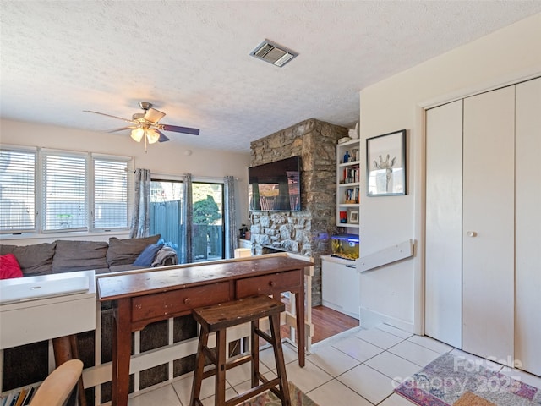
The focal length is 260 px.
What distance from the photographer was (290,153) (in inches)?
167

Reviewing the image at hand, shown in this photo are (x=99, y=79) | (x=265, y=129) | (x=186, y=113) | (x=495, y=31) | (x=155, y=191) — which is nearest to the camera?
(x=495, y=31)

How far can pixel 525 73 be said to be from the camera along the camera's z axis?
177 cm

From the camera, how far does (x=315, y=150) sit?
3834mm

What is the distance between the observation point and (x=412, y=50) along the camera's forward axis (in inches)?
84.3

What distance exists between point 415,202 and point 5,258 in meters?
4.78

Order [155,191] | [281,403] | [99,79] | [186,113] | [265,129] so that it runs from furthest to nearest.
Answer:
[155,191]
[265,129]
[186,113]
[99,79]
[281,403]

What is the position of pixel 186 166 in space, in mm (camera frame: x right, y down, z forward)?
(-1736, -759, 5449)

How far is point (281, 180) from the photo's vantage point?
4277 millimetres

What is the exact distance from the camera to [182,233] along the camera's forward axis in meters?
5.30

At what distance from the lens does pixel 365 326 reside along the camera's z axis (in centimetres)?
283

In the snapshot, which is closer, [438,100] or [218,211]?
[438,100]

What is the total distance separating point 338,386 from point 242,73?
8.71ft

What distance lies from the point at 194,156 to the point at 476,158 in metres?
4.79

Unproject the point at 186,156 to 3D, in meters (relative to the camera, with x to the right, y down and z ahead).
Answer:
(-1.74, -0.95, 5.46)

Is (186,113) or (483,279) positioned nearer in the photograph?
(483,279)

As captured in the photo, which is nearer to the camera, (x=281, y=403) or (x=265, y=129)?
(x=281, y=403)

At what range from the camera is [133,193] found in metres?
4.86

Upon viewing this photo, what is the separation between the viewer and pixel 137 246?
163 inches

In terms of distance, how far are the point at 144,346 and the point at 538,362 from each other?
103 inches

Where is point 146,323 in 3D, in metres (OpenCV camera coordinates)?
(-0.65, 0.64, 1.40)

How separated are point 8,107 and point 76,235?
200 cm

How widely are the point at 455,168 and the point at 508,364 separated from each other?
1459 millimetres
